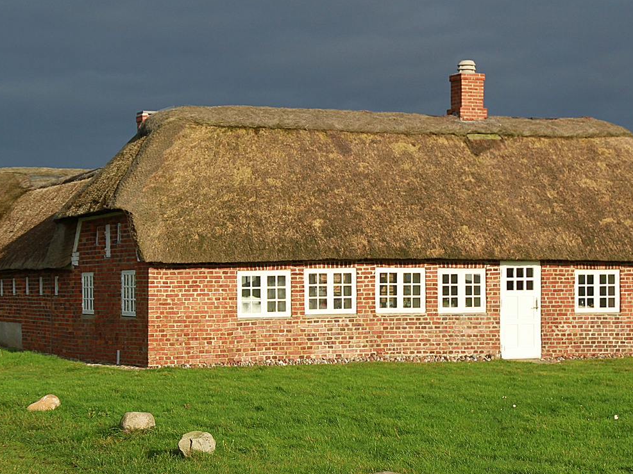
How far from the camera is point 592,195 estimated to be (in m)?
21.4

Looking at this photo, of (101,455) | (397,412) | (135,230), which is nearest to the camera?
(101,455)

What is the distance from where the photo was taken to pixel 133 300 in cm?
1849

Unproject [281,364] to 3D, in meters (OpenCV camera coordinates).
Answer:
(-0.74, 2.69, 18.30)

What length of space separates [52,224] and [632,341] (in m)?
15.1

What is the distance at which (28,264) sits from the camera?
2224 cm

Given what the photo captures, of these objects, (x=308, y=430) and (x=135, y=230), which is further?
(x=135, y=230)

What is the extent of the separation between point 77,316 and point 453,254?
9001 millimetres

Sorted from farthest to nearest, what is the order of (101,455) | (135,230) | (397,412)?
(135,230)
(397,412)
(101,455)

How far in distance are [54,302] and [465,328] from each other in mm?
10172

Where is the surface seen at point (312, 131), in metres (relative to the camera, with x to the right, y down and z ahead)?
(-0.09, -2.58, 21.37)

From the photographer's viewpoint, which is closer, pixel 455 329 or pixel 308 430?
pixel 308 430

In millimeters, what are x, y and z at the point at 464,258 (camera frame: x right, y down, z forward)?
(3278, 477, 19247)

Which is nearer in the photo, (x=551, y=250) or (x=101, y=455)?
(x=101, y=455)

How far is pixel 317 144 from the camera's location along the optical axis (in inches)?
826

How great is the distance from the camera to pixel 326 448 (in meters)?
9.13

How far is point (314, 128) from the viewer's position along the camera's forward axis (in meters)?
21.4

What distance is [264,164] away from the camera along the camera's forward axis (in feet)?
65.3

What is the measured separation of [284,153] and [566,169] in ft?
24.2

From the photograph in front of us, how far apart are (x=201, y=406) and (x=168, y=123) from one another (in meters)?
10.00

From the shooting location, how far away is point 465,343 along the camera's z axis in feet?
64.2

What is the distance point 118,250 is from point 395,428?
34.5 ft

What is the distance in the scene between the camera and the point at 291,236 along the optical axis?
1843 centimetres
